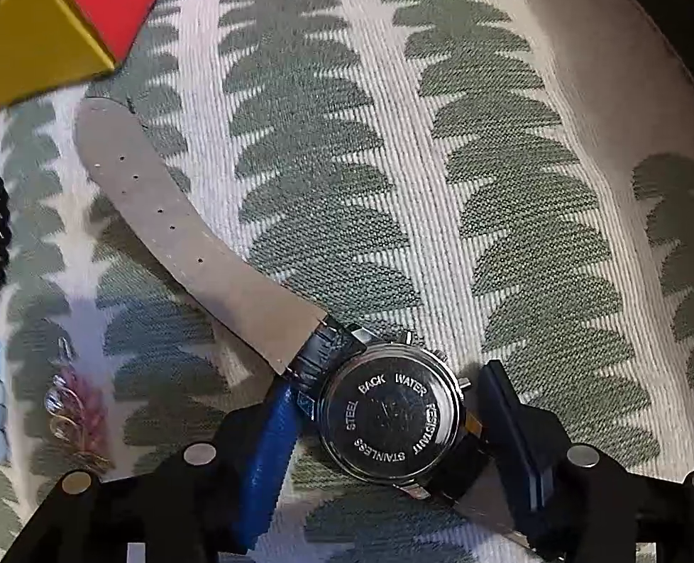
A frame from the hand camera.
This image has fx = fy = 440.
(1) Where along the depth axis is the face-down wristwatch located at (390, 420), counting from the camera (mm)? Format: JSON
Solution: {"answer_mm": 112}
(2) does the camera sit more than 170 mm from the surface at (502, 227)
Format: JSON
Solution: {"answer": false}
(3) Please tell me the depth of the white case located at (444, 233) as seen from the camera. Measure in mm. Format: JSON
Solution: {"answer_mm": null}
